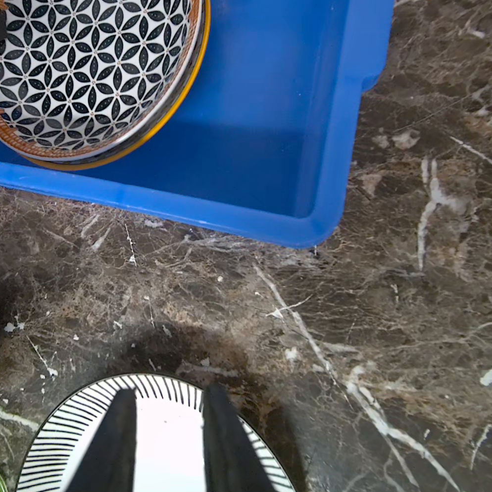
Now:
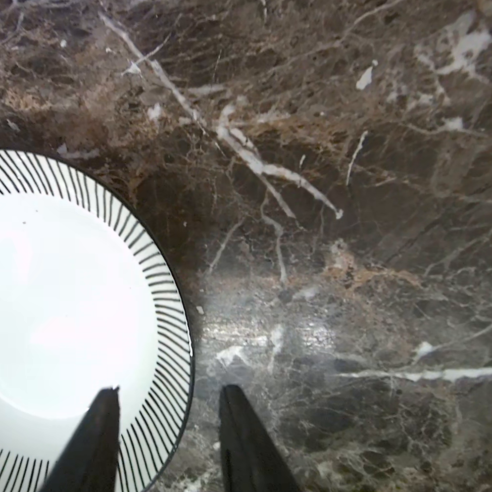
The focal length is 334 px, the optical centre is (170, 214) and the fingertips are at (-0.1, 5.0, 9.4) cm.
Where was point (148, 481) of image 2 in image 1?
out of view
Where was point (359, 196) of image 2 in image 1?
[484, 484]
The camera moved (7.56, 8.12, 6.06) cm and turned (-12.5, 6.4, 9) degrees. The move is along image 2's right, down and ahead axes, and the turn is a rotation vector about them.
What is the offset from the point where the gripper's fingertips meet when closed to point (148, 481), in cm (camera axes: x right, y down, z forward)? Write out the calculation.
Same point in image 1: out of view, so can't triangulate
Depth ≈ 17.1 cm
Right of the camera ≈ -1.1 cm
Down from the camera ≈ 12.8 cm
From the fingertips = (right, down, depth) − fingertips = (-1.1, 12.8, 17.1) − (-0.1, 5.0, 9.4) = (-1.0, 7.8, 7.7) cm
Between the fingers? no
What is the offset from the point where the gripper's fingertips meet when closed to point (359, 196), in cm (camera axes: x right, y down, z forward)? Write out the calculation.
Same point in image 1: (484, 484)
Lens distortion: small, but non-square pixels can throw off triangulation
Depth ≈ 17.9 cm
Right of the camera = (x − centre x) × depth / focal length = (359 − 170) × 17.9 / 334 = 10.1 cm
Down from the camera = (y − centre y) × depth / focal length = (196 − 214) × 17.9 / 334 = -1.0 cm
From the fingertips = (right, down, depth) − fingertips = (10.1, -1.0, 17.9) − (-0.1, 5.0, 9.4) = (10.2, -6.0, 8.5) cm
Between the fingers? no
